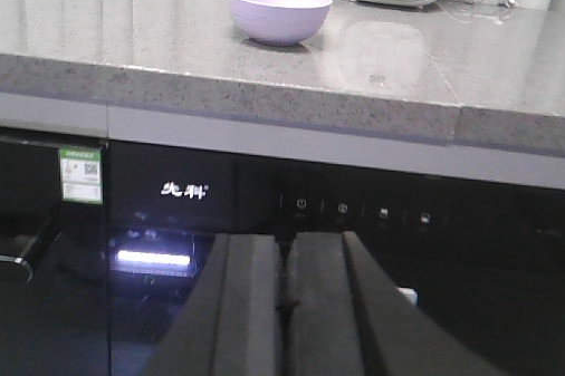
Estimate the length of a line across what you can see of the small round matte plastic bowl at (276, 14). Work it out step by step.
Physical size: about 11.4 cm
Opposite edges: (230, 10), (324, 19)
Size in pixels = sqrt((324 - 230)^2 + (19 - 10)^2) = 94 px
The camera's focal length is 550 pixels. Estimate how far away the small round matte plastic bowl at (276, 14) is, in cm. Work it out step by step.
Distance from the camera = focal length * physical size / size in pixels = 550 * 11.4 / 94 = 66.7 cm
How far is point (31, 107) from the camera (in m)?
0.596
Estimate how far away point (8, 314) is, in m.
0.704
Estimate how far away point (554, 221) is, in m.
0.631
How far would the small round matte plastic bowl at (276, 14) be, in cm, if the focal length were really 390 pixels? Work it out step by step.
Distance from the camera = focal length * physical size / size in pixels = 390 * 11.4 / 94 = 47.3 cm
